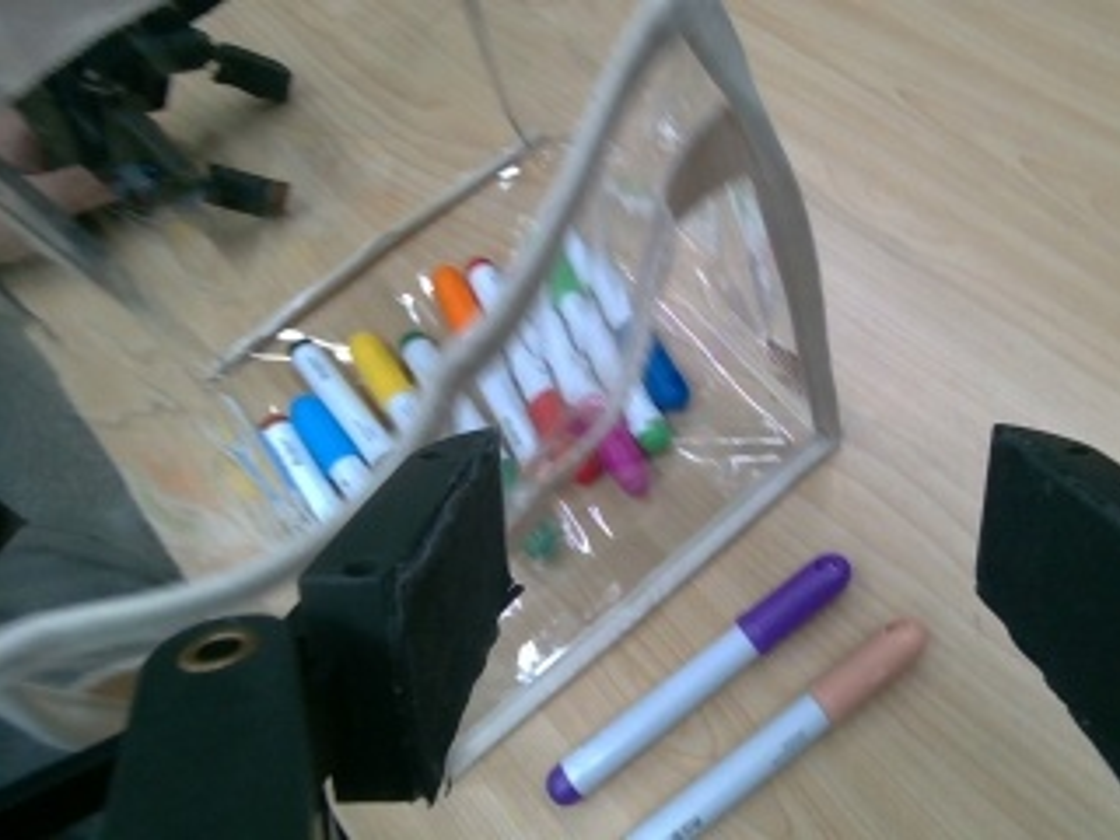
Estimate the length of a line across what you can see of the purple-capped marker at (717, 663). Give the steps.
Physical span ~ 13.4 cm
Opposite edges: (551, 797), (846, 560)
Span in pixels = sqrt((846 - 551)**2 + (797 - 560)**2) = 378 px
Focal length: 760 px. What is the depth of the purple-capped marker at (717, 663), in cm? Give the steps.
Depth = focal length * physical span / span in pixels = 760 * 13.4 / 378 = 26.9 cm
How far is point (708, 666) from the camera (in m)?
0.275
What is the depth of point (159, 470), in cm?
36.3
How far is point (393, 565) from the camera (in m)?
0.069
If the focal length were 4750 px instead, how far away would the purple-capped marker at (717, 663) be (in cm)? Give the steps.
Depth = focal length * physical span / span in pixels = 4750 * 13.4 / 378 = 168.4 cm
